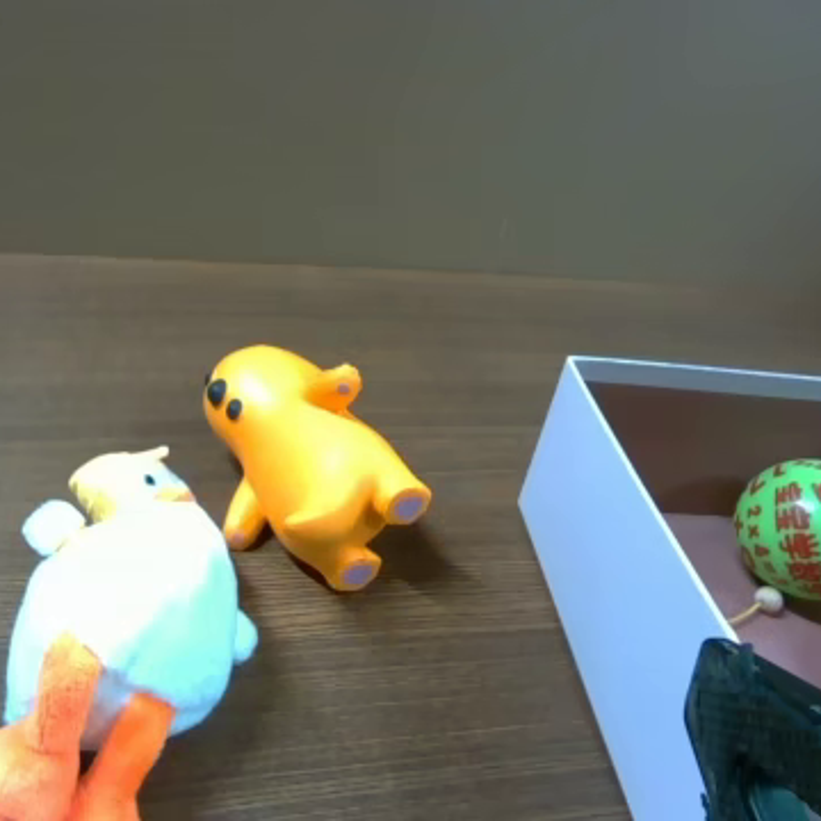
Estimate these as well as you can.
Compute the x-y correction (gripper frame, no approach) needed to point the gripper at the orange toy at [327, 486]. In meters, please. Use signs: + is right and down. [-0.004, 0.090]
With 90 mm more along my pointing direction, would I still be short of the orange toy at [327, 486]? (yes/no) yes
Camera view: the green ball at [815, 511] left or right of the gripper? right
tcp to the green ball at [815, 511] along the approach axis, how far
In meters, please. 0.202
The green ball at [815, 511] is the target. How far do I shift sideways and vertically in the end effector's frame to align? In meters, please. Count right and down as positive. [0.211, 0.110]
